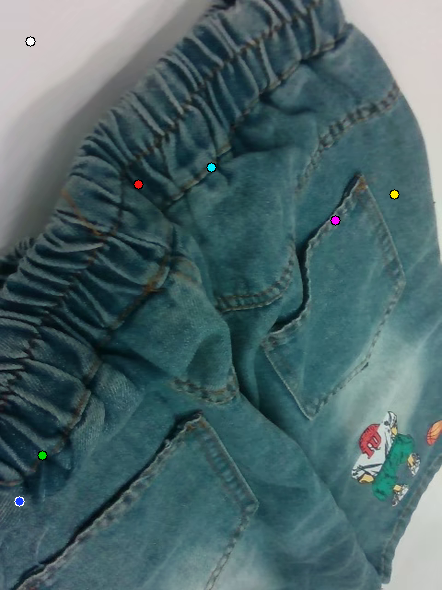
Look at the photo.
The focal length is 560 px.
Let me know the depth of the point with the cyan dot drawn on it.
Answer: 239 millimeters
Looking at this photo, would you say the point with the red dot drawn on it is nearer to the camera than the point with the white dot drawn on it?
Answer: nope
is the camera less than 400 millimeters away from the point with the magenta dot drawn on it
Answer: yep
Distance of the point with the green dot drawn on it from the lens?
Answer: 218 millimeters
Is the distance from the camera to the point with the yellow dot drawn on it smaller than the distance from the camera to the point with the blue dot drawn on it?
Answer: nope
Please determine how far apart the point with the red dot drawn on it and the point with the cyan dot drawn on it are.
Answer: 35 millimeters
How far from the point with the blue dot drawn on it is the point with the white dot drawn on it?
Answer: 175 millimeters
